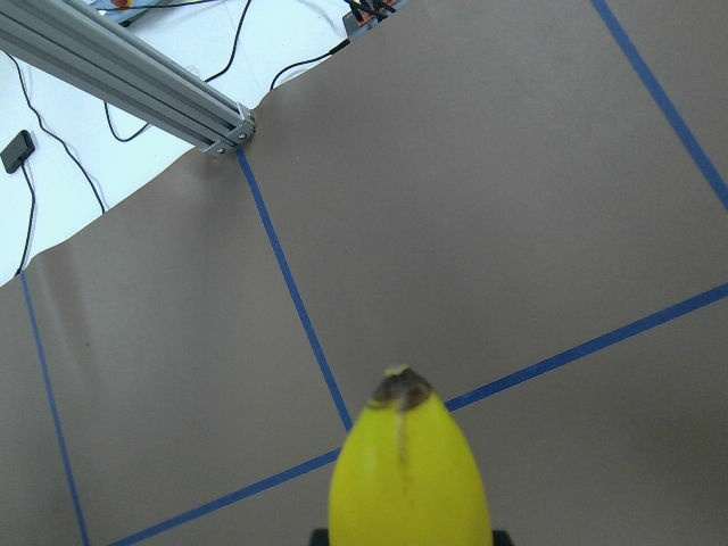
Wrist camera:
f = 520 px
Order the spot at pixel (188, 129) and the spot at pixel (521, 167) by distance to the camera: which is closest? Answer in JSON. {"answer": "spot at pixel (521, 167)"}
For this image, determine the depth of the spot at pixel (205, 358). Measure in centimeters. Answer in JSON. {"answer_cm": 61.2}
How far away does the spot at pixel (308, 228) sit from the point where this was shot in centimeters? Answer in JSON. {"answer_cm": 57.7}
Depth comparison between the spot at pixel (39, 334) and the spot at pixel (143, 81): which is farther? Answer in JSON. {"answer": "spot at pixel (39, 334)"}
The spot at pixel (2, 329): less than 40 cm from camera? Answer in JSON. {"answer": false}
